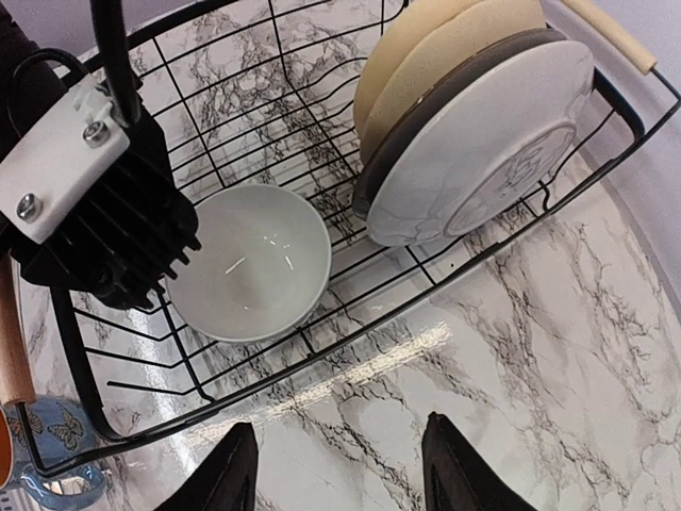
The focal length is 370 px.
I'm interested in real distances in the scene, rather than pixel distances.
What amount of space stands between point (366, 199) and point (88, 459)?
0.199 m

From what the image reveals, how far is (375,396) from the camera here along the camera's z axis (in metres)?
0.292

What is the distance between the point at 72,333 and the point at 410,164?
0.206 metres

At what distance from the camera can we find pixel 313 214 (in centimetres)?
25.5

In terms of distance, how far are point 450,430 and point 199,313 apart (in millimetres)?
202

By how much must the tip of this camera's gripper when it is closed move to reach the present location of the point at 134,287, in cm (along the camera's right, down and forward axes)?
(-4.9, -4.3, -1.6)

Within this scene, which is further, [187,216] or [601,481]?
[601,481]

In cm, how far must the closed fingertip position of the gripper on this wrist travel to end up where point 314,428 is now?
21.3

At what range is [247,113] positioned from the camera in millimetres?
406

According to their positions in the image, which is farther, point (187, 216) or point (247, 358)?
point (247, 358)

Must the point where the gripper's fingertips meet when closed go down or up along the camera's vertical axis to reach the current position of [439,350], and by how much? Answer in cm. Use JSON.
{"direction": "down", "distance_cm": 3.4}

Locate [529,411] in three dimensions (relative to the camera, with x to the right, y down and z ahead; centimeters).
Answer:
(17.9, 14.4, 27.9)

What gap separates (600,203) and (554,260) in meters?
0.115

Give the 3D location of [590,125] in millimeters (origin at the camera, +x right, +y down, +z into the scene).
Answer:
(330, -164, 371)

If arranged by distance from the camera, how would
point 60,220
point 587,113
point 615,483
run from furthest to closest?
point 587,113 > point 615,483 > point 60,220

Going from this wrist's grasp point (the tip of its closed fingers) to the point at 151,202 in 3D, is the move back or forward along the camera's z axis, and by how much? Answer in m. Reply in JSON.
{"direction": "back", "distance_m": 0.018}

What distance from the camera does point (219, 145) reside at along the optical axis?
0.388m

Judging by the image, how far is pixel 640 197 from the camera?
0.337 meters

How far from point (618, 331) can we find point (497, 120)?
298 millimetres

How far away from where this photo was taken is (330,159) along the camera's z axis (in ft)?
1.243

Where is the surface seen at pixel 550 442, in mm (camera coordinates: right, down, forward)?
(202, 175, 267)

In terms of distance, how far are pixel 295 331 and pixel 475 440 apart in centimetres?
18.6

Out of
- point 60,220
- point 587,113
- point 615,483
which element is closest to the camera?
point 60,220

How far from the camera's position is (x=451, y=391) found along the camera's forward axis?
29.1 cm

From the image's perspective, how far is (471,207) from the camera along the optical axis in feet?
0.748

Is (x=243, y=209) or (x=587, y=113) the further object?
(x=587, y=113)

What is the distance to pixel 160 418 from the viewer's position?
285 millimetres
